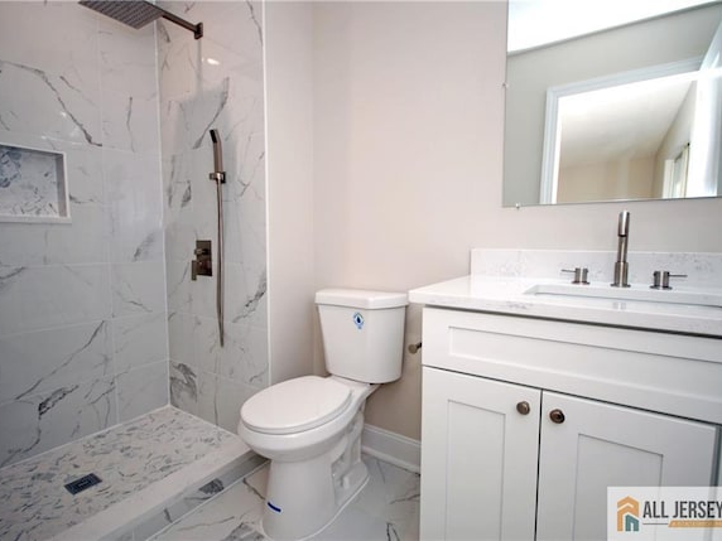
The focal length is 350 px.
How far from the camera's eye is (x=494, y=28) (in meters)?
1.33

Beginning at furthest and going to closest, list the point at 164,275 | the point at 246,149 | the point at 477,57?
the point at 164,275, the point at 246,149, the point at 477,57

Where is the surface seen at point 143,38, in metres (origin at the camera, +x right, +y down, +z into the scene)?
(-1.14, -1.22, 1.86)

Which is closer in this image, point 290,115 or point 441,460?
point 441,460

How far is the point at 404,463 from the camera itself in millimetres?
1637

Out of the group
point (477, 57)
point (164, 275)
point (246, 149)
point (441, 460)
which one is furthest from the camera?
point (164, 275)

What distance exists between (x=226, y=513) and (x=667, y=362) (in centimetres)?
153

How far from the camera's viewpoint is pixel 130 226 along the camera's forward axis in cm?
187

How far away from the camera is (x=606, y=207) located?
1176mm

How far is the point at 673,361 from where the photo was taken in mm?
706

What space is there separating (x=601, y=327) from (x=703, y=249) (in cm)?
61

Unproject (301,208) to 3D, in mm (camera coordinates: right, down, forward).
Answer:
(-298, -310, 1762)

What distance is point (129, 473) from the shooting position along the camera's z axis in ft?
4.79

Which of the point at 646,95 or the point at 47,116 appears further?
the point at 47,116

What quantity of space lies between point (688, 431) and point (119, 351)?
223 cm

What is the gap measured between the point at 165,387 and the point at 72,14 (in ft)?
6.23

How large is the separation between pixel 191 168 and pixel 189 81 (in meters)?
0.43

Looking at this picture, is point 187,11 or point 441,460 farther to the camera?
point 187,11

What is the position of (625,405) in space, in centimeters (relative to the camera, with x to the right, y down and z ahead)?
(58, 29, 76)

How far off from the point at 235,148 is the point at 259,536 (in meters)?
1.59

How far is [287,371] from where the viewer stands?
1.71 meters

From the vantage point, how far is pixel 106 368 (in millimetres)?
1799

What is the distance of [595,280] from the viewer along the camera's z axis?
1185 millimetres
